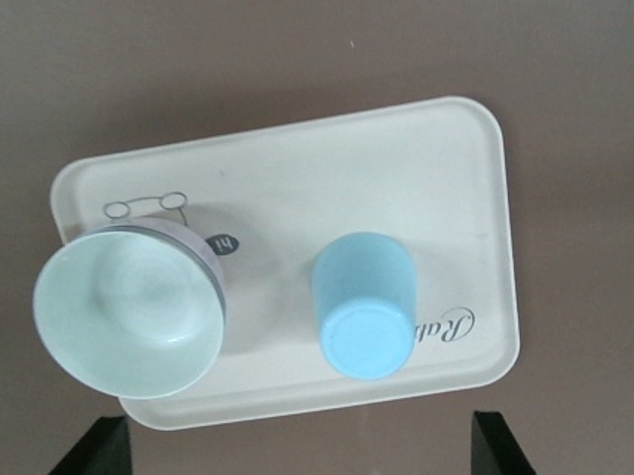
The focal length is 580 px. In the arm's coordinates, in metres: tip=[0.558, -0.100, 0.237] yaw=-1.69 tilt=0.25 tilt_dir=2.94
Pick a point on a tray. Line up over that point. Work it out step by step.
Tray: at (306, 177)
Spot straight below the gripper: (330, 179)
Offset right in the picture: about -0.016 m
Offset up in the picture: about 0.002 m
Picture right, in the arm's axes = (cos(yaw), sin(yaw)) = (cos(-1.69), sin(-1.69)) = (-0.119, -0.993)
Picture up, in the arm's axes = (-sin(yaw), cos(yaw)) = (0.993, -0.119)
Move = offset right * picture right + offset up * picture up = -0.016 * (-0.119, -0.993) + 0.002 * (0.993, -0.119) = (0.004, 0.016) m
Target = tip + move = (0.558, -0.100) + (0.004, 0.016) = (0.562, -0.084) m
Distance to move = sqrt(0.004^2 + 0.016^2) = 0.016 m
Lined up already (within 0.02 m)? 0.016 < 0.02, so yes
